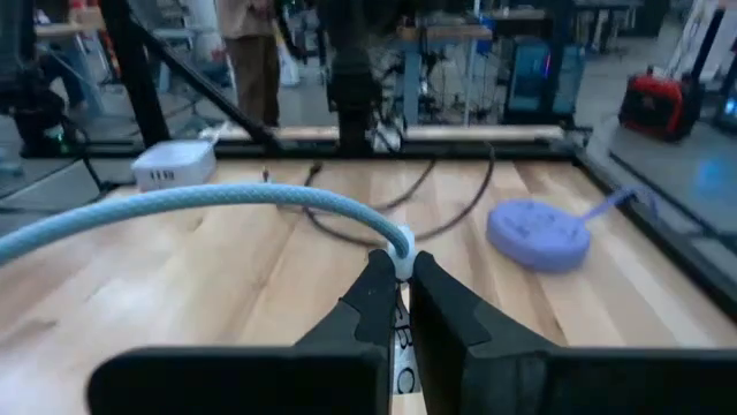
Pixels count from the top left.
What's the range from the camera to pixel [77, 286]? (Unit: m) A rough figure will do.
The camera is 0.38 metres from pixel [77, 286].
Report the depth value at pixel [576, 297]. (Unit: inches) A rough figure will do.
Looks like 14 inches.
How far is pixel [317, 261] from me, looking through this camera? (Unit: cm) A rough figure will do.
Maybe 41 centimetres.
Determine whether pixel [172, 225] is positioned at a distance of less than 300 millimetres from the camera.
no
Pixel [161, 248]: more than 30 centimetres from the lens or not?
yes
